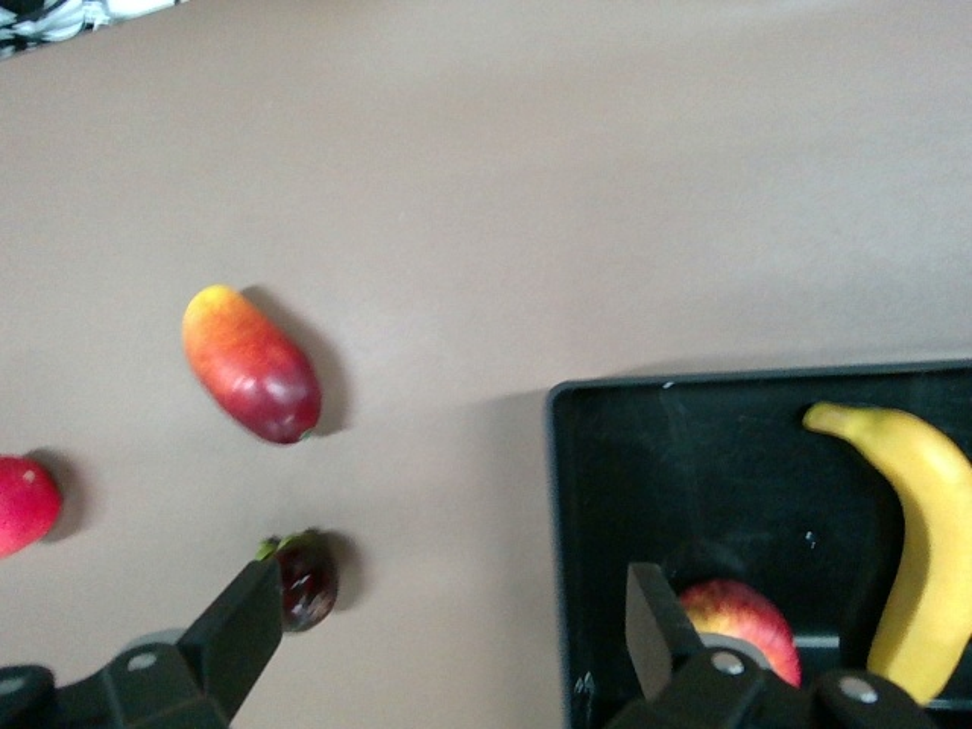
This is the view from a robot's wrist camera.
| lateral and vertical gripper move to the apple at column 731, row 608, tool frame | Right 149 millimeters, down 89 millimeters. |
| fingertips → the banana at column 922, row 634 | 326 millimeters. |
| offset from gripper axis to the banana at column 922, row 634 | Right 260 millimeters, down 105 millimeters. |
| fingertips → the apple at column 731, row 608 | 240 millimeters. |
